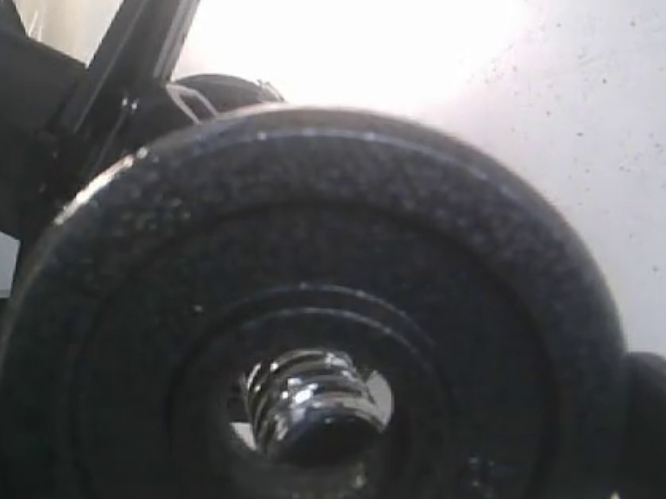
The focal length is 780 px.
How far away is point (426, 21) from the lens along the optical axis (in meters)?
0.333

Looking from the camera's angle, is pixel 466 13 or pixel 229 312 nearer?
pixel 229 312

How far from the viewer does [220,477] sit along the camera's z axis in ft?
0.304

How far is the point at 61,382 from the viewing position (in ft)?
0.289

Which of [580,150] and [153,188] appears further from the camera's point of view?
[580,150]

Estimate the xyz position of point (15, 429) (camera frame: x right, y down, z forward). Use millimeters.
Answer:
(-37, 21, 89)

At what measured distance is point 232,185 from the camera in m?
0.084

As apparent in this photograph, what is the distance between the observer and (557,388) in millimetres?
93

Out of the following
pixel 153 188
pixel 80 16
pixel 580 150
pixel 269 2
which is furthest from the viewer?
pixel 80 16

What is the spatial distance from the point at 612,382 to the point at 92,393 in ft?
0.199

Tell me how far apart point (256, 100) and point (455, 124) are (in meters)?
0.108

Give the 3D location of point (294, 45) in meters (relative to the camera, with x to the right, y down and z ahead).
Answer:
(-0.022, -0.115, 0.440)

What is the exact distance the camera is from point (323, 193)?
0.086m

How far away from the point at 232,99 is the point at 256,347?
0.947 ft

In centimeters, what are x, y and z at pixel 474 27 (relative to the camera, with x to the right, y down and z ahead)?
(5.4, -8.5, 30.4)

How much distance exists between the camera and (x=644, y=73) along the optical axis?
0.231m

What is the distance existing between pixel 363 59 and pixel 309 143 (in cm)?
29.8

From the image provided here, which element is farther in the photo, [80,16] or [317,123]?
[80,16]

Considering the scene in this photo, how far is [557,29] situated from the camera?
0.872 feet

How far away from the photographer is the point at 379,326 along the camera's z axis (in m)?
0.089

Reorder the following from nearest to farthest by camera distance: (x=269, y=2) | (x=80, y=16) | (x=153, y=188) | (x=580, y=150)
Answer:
(x=153, y=188)
(x=580, y=150)
(x=269, y=2)
(x=80, y=16)

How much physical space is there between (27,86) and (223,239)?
0.655 feet
